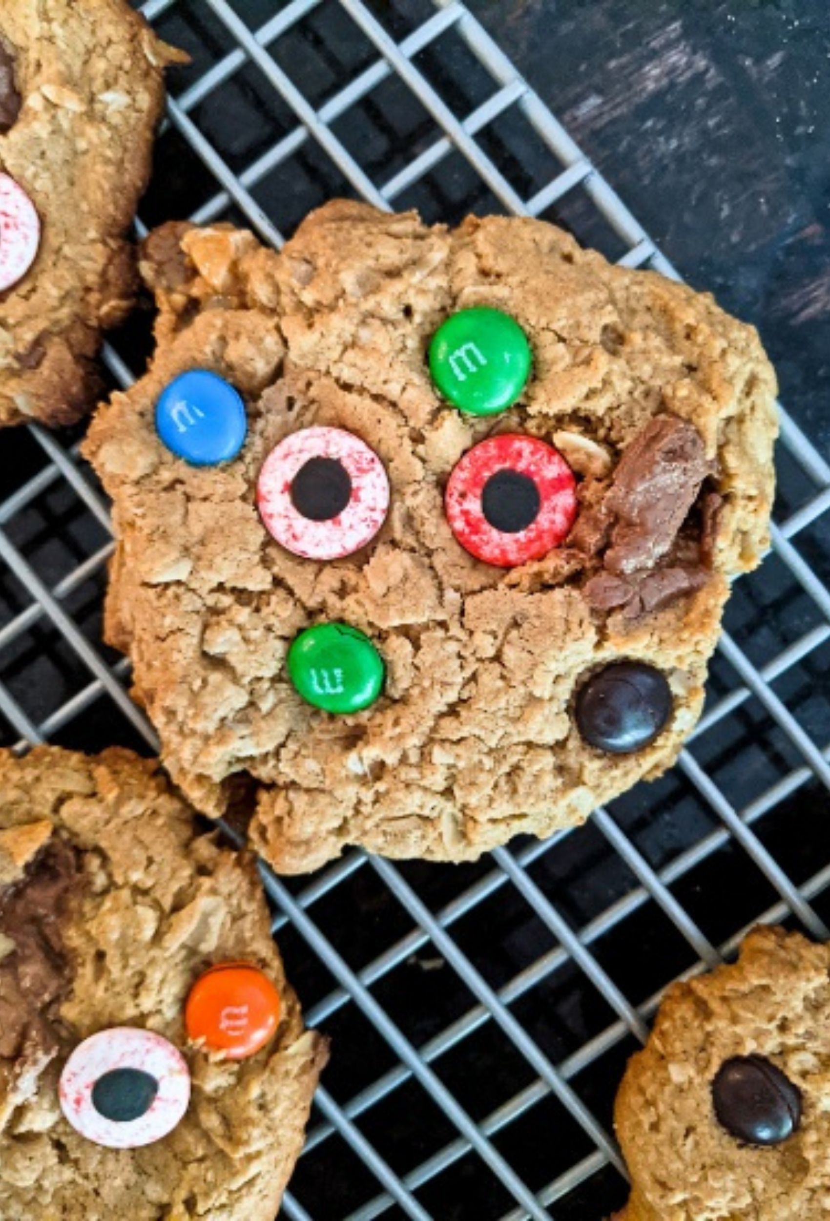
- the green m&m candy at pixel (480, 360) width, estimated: 0.014 meters.
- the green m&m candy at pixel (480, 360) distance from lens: 0.237 meters.
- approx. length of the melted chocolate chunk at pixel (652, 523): 0.026 meters.
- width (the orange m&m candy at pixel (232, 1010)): 0.013 meters.
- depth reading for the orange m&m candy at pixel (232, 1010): 0.247 meters.
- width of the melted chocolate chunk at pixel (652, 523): 0.017 meters.
